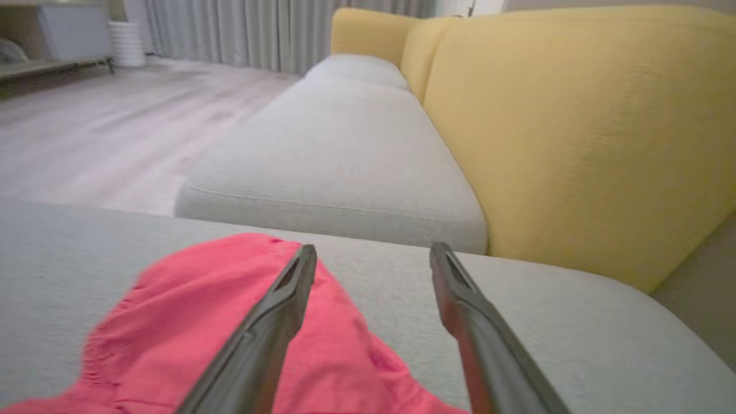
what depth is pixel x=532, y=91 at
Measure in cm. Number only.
47.6
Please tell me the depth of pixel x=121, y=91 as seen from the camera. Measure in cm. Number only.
190.7
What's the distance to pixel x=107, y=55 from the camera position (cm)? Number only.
211.2
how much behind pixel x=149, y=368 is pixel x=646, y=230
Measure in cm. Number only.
25.8
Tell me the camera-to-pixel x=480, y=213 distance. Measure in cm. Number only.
52.7
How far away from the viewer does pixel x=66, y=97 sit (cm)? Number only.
168.3
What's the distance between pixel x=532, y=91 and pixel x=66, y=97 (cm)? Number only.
256.4
